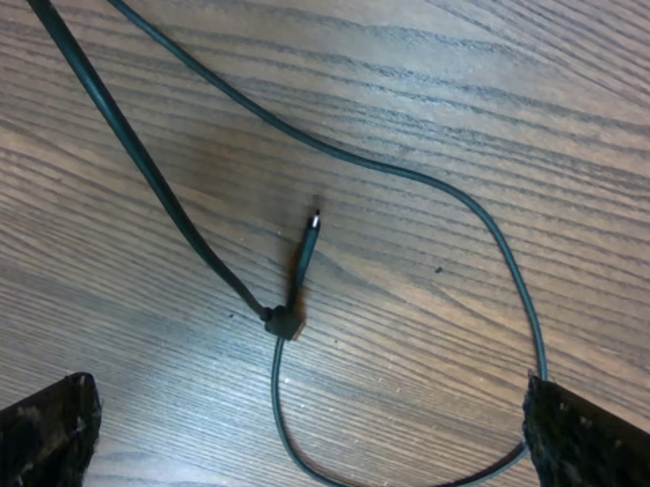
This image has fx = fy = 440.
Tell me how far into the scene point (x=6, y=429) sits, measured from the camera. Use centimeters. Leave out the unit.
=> 6.7
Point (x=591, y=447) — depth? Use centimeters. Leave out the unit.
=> 7.4
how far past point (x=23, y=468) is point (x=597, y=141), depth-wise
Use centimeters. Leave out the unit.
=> 14.9
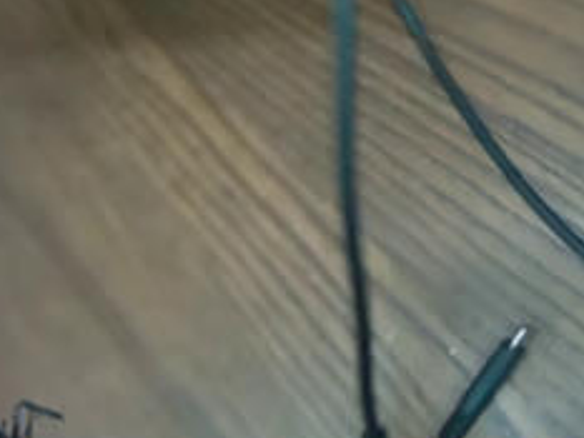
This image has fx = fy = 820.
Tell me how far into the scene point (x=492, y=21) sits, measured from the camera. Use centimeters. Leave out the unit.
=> 26.2
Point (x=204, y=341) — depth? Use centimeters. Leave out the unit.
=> 27.2
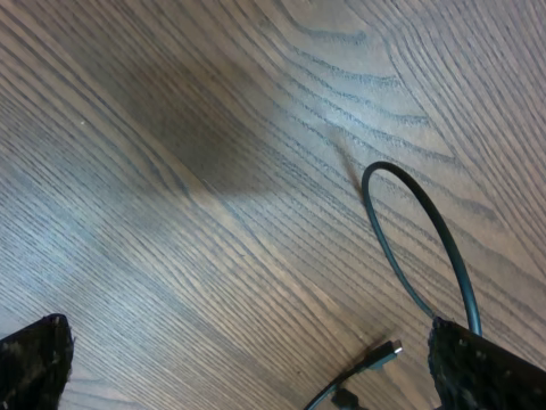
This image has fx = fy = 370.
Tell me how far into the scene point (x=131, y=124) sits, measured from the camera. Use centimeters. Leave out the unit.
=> 20.4
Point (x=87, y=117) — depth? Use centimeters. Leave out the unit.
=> 20.0
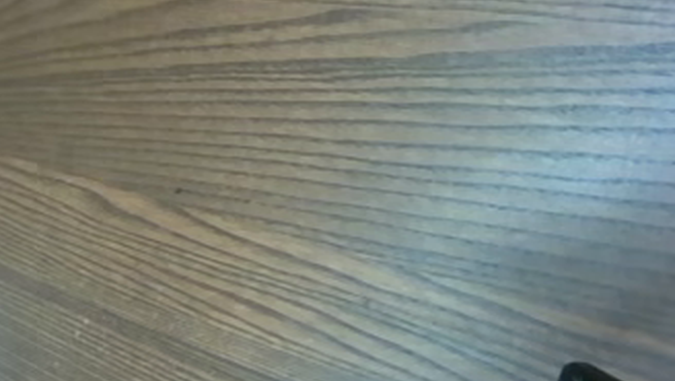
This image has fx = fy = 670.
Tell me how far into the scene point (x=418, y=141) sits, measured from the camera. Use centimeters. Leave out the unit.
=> 32.7
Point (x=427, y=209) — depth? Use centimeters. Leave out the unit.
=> 32.5
